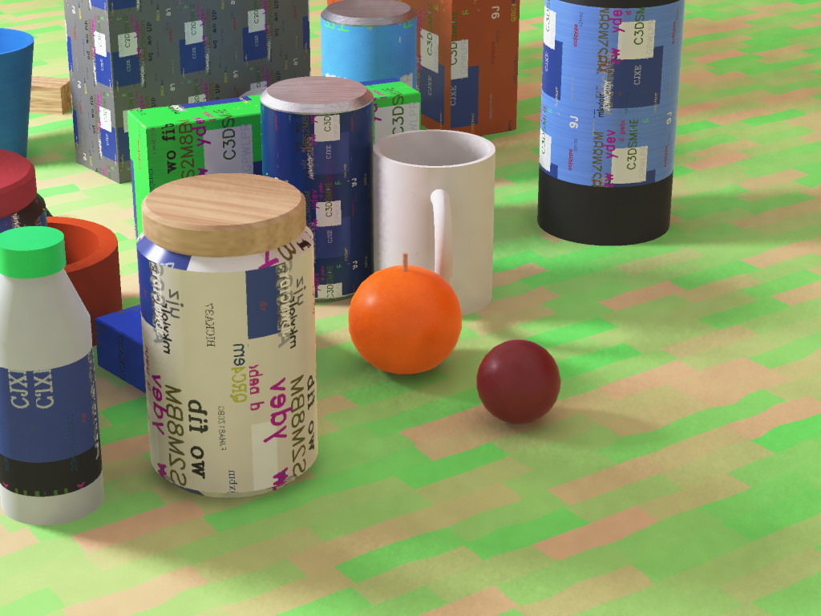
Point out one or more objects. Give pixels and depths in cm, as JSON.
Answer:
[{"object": "can", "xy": [327, 171], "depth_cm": 98.2}, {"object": "ball", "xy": [518, 381], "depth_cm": 85.0}]

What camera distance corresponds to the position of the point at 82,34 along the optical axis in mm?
1198

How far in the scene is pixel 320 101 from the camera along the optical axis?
975 mm

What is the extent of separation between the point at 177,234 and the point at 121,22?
458mm

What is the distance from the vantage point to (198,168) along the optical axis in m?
1.049

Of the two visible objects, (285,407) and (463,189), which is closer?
(285,407)

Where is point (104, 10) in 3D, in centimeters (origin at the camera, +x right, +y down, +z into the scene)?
(-20.8, -20.2, 116.5)

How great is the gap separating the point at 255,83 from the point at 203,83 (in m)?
0.046

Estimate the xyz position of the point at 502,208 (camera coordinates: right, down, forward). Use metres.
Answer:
(0.062, -0.067, 1.167)

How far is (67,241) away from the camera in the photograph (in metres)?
1.006

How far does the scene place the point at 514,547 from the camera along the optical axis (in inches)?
30.11

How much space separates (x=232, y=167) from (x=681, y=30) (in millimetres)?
294

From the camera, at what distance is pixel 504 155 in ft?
4.180

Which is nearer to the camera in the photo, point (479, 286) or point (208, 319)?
point (208, 319)

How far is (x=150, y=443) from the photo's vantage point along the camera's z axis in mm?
817

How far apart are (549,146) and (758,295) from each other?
0.170 metres

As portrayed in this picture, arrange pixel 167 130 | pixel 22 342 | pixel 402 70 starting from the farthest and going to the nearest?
pixel 402 70 > pixel 167 130 > pixel 22 342

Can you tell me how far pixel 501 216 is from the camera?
45.45 inches
